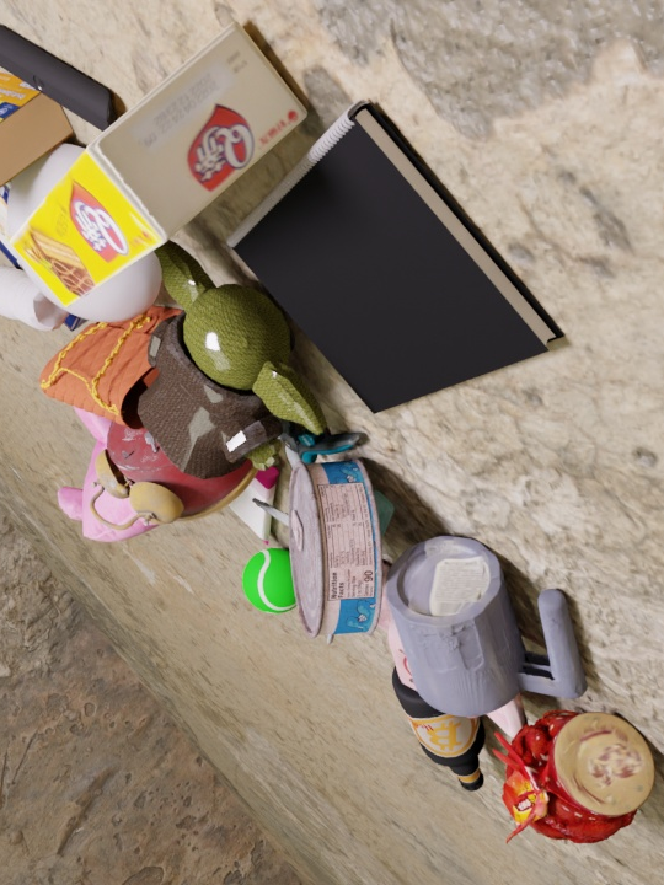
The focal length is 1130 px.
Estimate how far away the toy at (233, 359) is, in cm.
79.4
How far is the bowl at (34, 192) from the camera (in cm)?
86.8
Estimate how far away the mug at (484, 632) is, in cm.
77.7
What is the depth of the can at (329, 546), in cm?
83.0
